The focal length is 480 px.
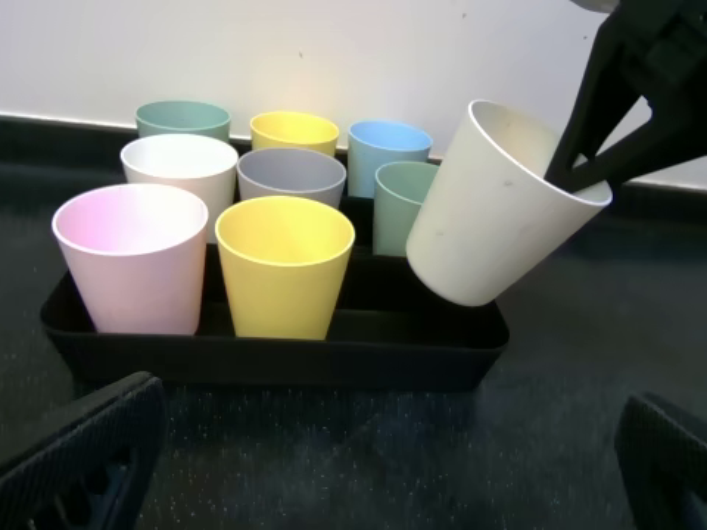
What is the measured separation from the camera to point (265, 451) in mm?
255

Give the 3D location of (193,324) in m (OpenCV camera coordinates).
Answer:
(-0.101, 0.038, 0.305)

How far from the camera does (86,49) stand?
465 mm

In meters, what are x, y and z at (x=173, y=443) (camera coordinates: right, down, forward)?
(-0.094, 0.094, 0.251)

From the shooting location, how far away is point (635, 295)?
44.6cm

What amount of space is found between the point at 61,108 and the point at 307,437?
43.6cm

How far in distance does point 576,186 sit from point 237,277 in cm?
17.3

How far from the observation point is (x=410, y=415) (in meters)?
0.288

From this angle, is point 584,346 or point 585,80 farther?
point 584,346

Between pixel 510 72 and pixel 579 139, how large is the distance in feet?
1.067

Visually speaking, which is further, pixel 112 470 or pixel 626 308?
pixel 626 308

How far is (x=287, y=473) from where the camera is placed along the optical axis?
245mm

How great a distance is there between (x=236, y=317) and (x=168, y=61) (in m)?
0.322

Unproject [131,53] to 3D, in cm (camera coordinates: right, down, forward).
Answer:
(-21.6, -20.7, 47.0)

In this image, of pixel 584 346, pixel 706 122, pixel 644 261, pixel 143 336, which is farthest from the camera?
pixel 644 261

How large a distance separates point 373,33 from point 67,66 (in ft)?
0.990

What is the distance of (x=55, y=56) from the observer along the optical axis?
46.6 centimetres

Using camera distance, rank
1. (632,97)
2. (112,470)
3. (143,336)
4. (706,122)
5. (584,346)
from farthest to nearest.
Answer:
1. (584,346)
2. (143,336)
3. (632,97)
4. (706,122)
5. (112,470)

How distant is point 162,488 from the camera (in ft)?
0.756

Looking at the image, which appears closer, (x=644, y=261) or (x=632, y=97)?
(x=632, y=97)

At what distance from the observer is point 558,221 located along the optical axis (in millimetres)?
198

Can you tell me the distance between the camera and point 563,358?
0.351 meters
